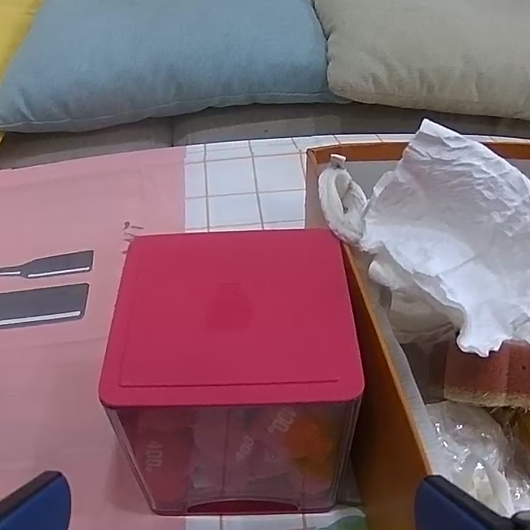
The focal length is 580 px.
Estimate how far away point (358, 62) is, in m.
0.59
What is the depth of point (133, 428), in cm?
26.3
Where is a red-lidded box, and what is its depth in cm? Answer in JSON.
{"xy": [229, 372], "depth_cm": 25.7}
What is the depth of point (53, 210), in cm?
54.6
